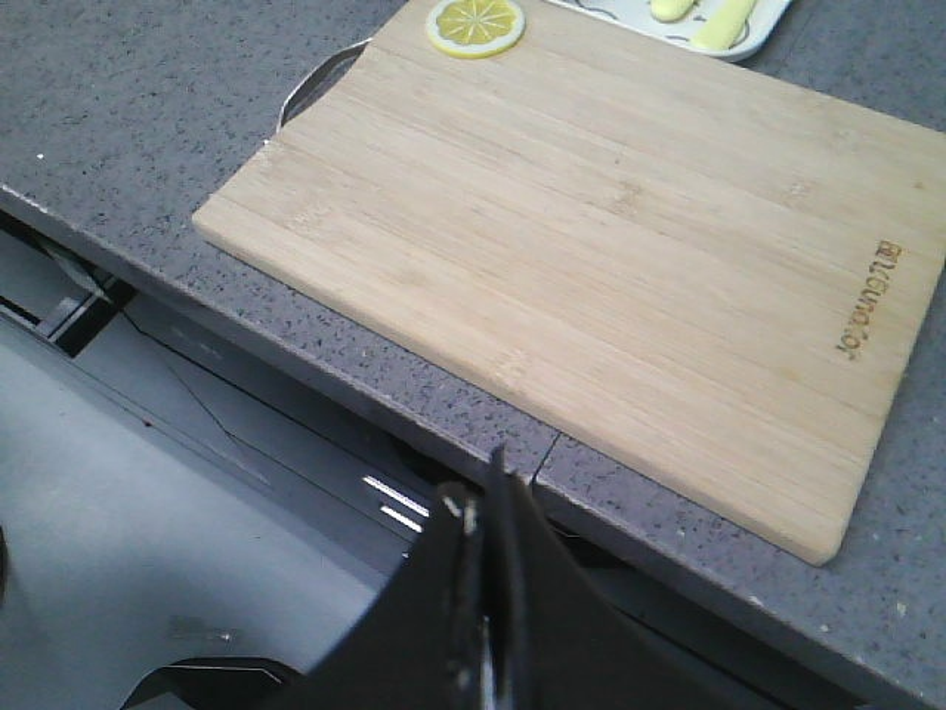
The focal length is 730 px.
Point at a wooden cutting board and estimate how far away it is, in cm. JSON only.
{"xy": [668, 247], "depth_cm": 34.8}
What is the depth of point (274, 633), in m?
1.073
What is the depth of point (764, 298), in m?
0.330
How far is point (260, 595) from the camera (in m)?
1.099
